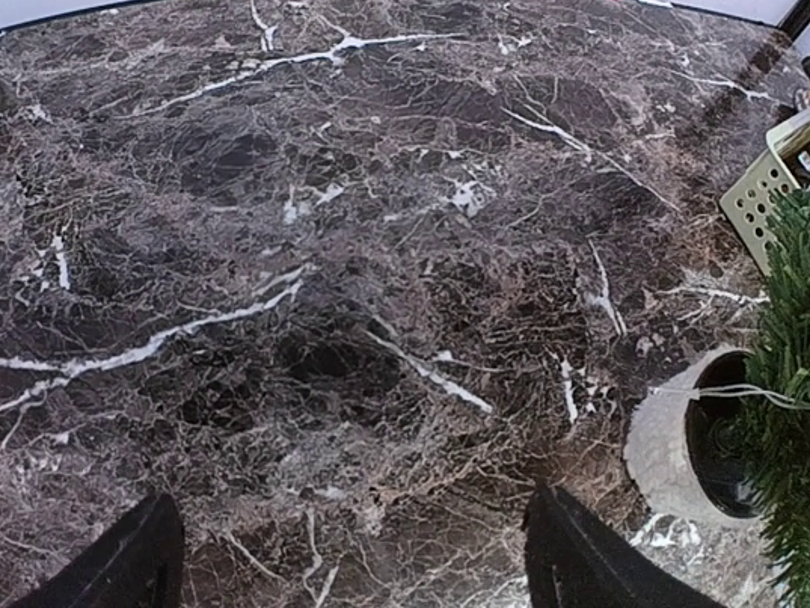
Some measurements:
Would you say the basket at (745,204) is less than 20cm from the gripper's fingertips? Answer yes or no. no
